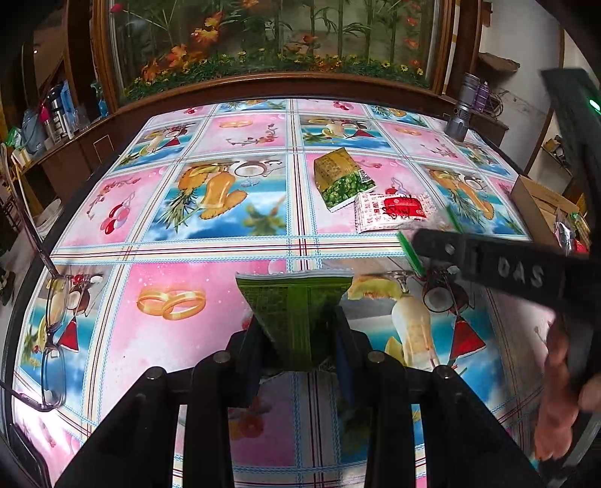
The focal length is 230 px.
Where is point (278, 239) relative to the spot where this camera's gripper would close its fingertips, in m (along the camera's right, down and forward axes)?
(-0.015, -0.044, 0.036)

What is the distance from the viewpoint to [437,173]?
246mm

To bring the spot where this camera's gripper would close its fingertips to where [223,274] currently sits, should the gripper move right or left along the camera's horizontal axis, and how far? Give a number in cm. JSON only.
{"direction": "left", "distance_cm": 5.0}

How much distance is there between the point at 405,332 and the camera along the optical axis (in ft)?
0.404

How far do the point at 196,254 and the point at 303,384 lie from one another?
0.115m

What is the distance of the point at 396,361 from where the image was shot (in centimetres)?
7.3

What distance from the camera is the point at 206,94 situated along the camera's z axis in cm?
84.0

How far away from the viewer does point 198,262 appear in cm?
15.3

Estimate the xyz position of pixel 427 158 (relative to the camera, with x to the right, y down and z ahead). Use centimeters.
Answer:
(17.8, -13.1, 26.8)

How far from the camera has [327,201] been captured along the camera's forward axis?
19.0 cm

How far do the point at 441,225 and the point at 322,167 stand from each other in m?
0.110

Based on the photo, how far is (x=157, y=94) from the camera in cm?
77.6

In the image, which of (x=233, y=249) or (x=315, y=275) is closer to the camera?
(x=315, y=275)

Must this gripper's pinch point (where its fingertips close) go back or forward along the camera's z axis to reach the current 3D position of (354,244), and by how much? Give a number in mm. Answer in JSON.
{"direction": "forward", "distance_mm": 34}

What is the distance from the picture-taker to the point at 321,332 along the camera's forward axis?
10.3 centimetres

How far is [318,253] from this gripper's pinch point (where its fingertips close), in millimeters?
46

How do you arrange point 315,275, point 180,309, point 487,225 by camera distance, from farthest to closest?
point 487,225 > point 180,309 > point 315,275

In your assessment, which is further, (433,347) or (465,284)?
(465,284)

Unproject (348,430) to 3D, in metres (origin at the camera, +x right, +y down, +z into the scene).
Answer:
(0.025, 0.090, 0.090)

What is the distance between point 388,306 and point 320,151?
0.197m

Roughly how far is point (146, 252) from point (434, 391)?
202 millimetres

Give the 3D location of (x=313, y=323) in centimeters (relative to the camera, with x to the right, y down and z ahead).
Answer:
(0.6, 3.2, 10.0)

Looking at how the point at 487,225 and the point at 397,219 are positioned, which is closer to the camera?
the point at 397,219

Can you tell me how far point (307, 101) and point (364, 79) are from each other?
0.830 metres

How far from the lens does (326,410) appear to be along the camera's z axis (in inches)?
3.82

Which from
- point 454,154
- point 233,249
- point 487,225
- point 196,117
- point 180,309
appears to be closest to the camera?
point 180,309

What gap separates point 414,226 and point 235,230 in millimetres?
137
